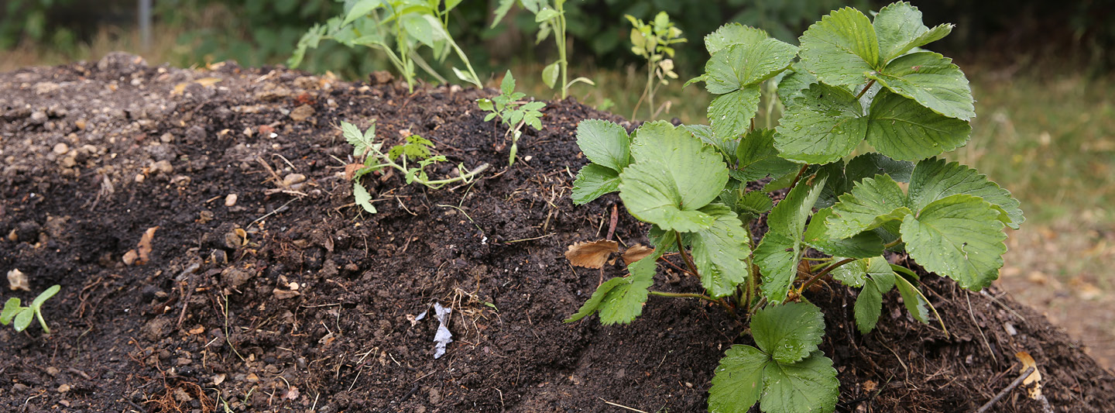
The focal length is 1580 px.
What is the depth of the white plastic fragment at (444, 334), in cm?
112.4
